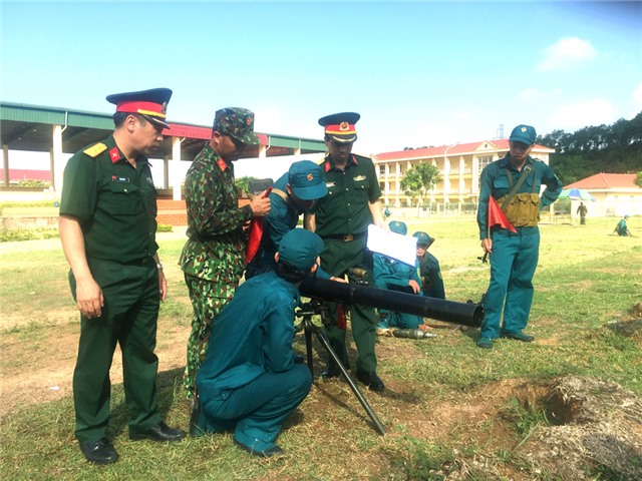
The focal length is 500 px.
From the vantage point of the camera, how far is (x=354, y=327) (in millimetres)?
3879

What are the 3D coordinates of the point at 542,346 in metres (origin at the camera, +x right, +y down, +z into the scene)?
(2.13, 1.02, 4.83)

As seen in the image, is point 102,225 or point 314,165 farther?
point 314,165

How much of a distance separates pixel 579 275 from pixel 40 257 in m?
12.5

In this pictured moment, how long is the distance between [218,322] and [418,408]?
5.07 feet

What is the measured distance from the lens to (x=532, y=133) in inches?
195

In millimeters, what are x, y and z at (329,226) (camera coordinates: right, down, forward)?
(69, -110, 4059)

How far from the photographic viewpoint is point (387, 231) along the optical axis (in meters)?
3.89

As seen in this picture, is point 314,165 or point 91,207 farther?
point 314,165

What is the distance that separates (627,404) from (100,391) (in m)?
3.00

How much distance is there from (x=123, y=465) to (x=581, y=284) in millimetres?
7847

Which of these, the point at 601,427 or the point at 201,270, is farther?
the point at 201,270

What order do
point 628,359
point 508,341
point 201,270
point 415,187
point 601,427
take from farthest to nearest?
point 415,187, point 508,341, point 628,359, point 201,270, point 601,427

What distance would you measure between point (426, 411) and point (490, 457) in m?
0.96

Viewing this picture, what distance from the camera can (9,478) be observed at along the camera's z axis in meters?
2.67

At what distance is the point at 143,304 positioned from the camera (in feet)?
9.82

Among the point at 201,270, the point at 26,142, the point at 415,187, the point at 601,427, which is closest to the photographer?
the point at 601,427

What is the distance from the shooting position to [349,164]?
13.5 feet

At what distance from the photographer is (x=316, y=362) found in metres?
4.66

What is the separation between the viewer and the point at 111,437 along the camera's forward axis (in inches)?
123

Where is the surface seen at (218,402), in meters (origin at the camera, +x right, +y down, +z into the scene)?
(-0.58, 0.92, 2.85)

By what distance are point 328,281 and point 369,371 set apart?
0.96 m

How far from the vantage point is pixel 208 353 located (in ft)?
9.74
